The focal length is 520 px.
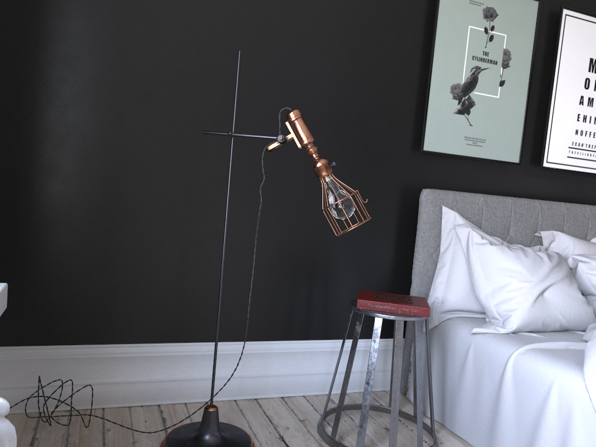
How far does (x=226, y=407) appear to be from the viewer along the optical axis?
9.26 feet

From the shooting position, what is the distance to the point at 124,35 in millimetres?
2562

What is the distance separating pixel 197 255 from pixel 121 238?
1.32 ft

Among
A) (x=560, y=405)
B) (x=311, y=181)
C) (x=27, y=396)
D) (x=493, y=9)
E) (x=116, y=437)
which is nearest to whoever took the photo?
(x=560, y=405)

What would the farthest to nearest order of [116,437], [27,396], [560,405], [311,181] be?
1. [311,181]
2. [27,396]
3. [116,437]
4. [560,405]

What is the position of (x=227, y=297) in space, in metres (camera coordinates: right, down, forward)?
(-0.40, 0.36, 2.89)

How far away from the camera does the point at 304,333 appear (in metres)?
3.09

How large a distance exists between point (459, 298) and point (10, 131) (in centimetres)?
248

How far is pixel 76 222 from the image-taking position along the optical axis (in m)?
2.58

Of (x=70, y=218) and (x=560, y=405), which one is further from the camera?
(x=70, y=218)

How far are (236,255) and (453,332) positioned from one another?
1.26 meters

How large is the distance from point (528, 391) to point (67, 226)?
2.31m

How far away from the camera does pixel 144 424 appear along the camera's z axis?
8.37 ft

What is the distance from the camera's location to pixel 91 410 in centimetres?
244

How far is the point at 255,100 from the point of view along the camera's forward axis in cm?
283

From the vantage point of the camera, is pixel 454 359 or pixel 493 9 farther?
pixel 493 9

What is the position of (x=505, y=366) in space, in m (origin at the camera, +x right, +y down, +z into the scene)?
(0.97, 0.63, 2.42)

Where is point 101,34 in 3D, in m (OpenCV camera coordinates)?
(-0.96, -0.98, 2.52)

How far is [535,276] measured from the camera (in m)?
2.75

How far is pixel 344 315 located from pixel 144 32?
193 cm

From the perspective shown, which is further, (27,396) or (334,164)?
(27,396)

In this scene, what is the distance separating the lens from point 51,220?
254 centimetres

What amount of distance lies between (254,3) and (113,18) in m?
0.73
